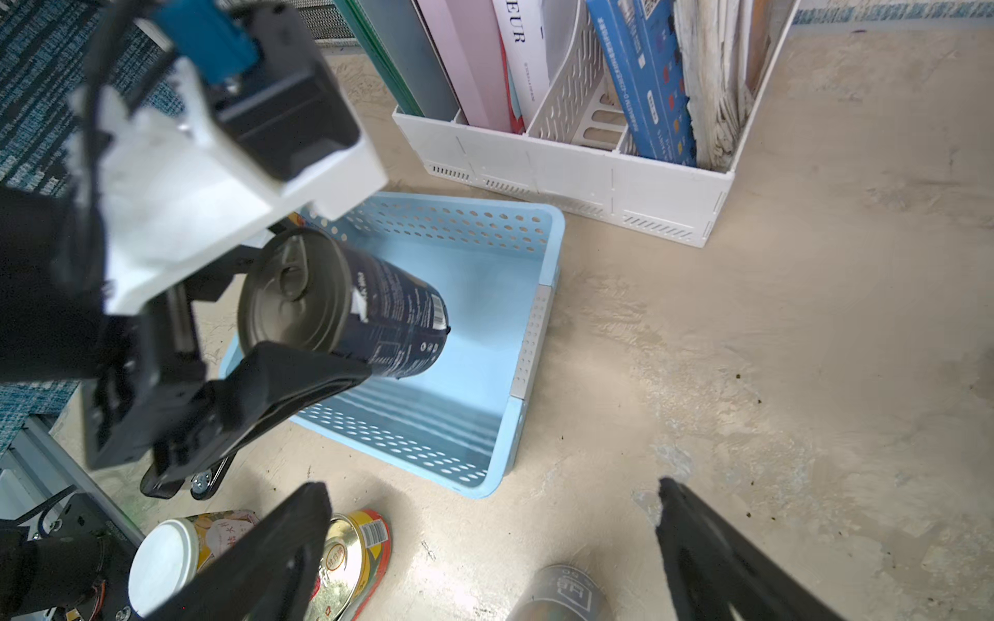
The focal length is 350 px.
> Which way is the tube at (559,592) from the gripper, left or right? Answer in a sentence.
To bring the tool in line with the tube at (559,592), nudge it right.
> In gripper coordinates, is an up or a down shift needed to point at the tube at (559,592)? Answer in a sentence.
In the gripper's frame, the vertical direction toward the tube at (559,592) is down.
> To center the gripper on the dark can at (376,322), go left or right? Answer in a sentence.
Compared with the jaws, the dark can at (376,322) is off to the left.
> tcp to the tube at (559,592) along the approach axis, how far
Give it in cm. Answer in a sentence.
Projected onto the approach axis, the distance from the fingertips to the tube at (559,592) comes to 6.0 cm.
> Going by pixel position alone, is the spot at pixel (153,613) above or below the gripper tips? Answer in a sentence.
The spot at pixel (153,613) appears below the gripper tips in the shot.
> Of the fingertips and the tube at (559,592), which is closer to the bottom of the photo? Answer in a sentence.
The tube at (559,592) is nearer the bottom of the photo than the fingertips.
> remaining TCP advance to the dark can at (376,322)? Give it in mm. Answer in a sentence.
Projected onto the approach axis, the distance from the fingertips to the dark can at (376,322) comes to 98 mm.
